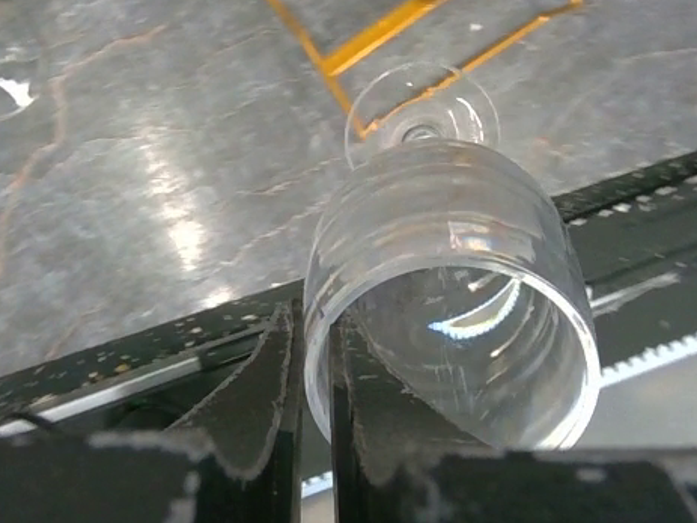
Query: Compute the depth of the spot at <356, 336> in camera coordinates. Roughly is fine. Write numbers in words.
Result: one hundred twenty-two millimetres
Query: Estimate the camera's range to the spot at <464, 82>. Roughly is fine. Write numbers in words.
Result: four hundred twenty-nine millimetres
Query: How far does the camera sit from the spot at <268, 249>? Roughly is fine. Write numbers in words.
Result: four hundred thirty-eight millimetres
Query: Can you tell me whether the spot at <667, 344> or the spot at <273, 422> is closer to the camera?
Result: the spot at <273, 422>
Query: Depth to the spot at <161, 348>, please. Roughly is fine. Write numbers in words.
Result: four hundred forty-six millimetres
